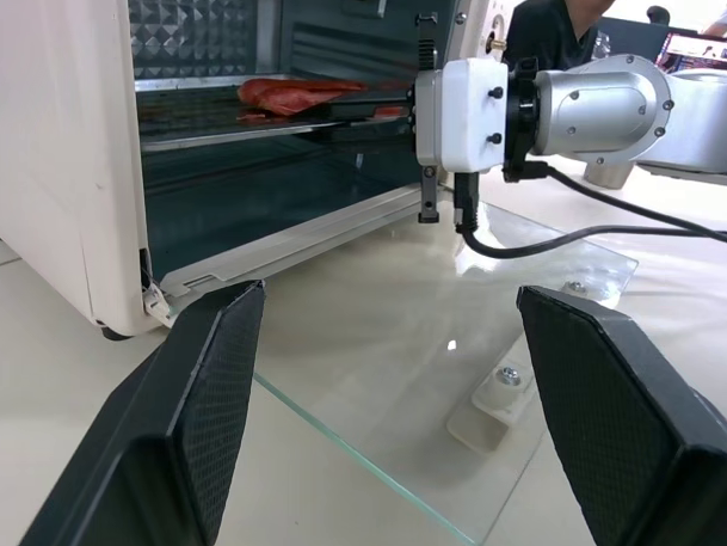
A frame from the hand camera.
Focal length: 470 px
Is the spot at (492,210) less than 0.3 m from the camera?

no

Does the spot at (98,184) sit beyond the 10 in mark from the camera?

no

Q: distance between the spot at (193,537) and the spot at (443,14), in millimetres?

Straight line: 342 mm.

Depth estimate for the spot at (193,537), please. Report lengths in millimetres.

Close to 65 mm.

